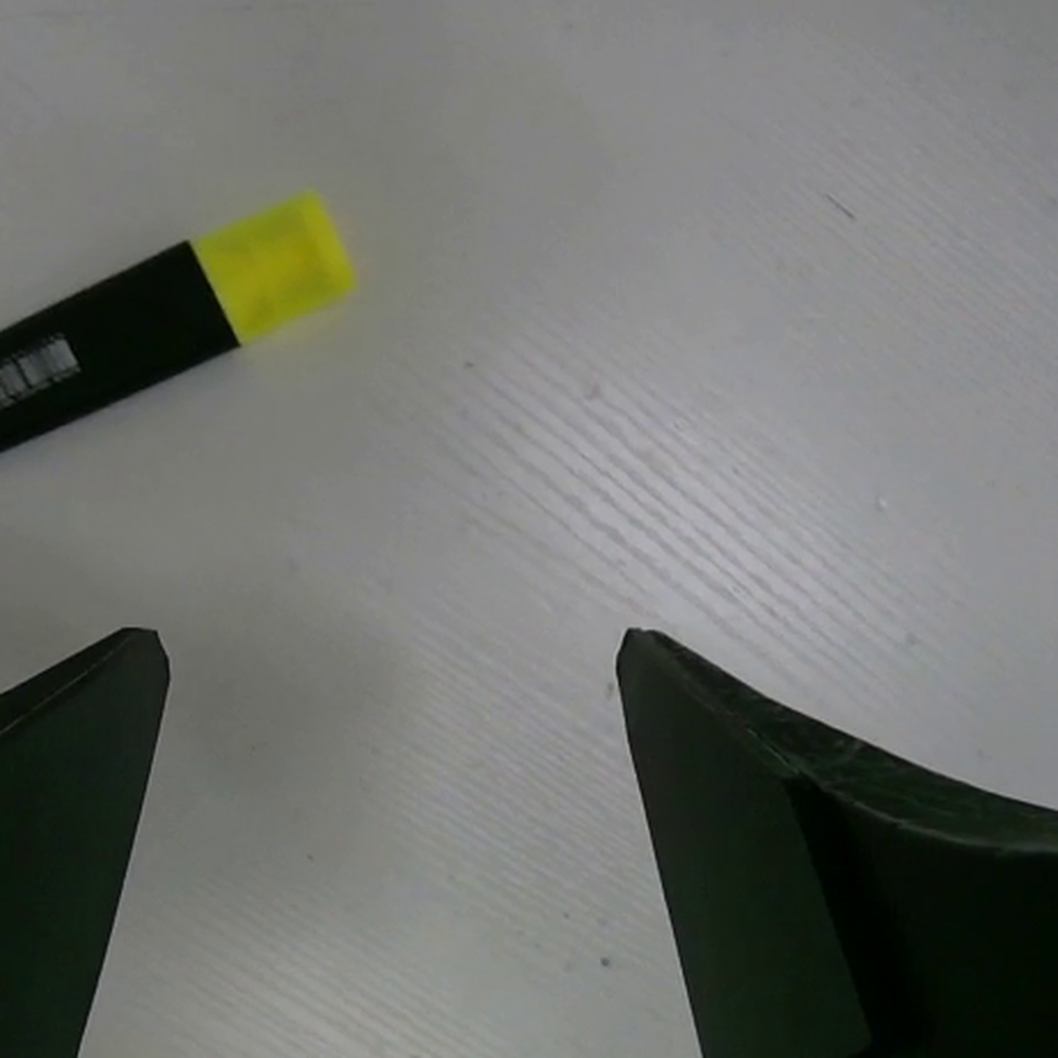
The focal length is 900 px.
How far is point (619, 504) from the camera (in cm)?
23.8
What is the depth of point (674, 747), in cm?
11.7
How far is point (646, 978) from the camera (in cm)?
24.1
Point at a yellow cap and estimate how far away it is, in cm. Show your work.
Location: (275, 266)
Endpoints: (215, 293), (338, 237)
Size in the image = √((338 - 215)² + (293 - 237)²) = 135 px
Real size ≈ 3.2 cm
Depth = focal length × real size / size in the image = 900 × 3.2 / 135 = 21.3 cm
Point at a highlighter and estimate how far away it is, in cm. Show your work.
Location: (230, 285)
Endpoints: (108, 280), (154, 383)
Size in the image = √((154 - 108)² + (383 - 280)²) = 113 px
Real size ≈ 2.5 cm
Depth = focal length × real size / size in the image = 900 × 2.5 / 113 = 19.9 cm
